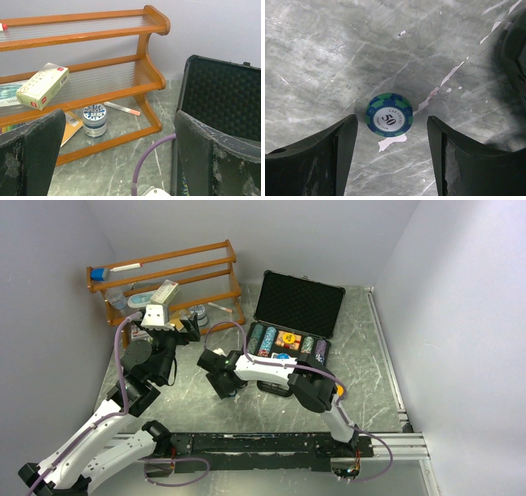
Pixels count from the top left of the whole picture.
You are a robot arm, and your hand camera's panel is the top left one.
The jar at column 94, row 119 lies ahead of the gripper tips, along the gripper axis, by 0.163 meters.
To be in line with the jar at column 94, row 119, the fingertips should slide 0.076 meters left.
